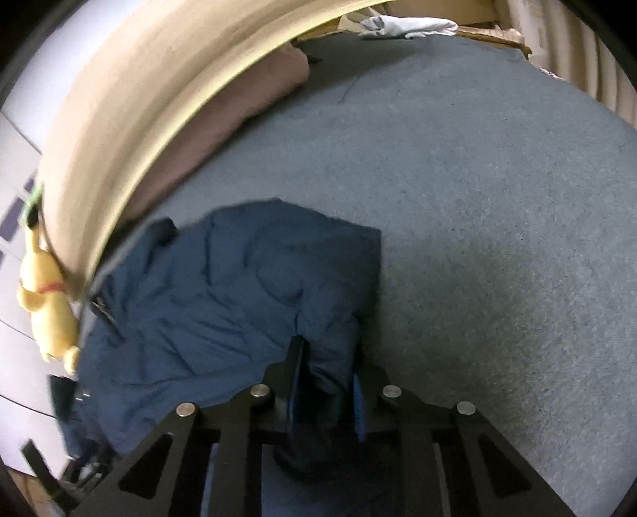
So how far away from us is the spot at pixel <293, 456> in this picture?
Roughly 7.9 cm.
From the camera's point of view, how much farther is the spot at pixel <362, 127> than the spot at pixel <137, 381>?
Roughly 6.6 cm.
please estimate depth for the spot at pixel <279, 355>
Roughly 11.2 cm.
How far is the spot at pixel <499, 408> from me, looking through this camera?
Roughly 7.7 cm.
What's the range from the camera to the spot at pixel <380, 358>?
Roughly 11.1 cm.
How far apart are the spot at pixel <293, 456> and the spot at pixel <343, 113> in real space, point to point?
Roughly 30.1 cm.
the depth at the spot at pixel <343, 113>?
Roughly 23.1 cm.
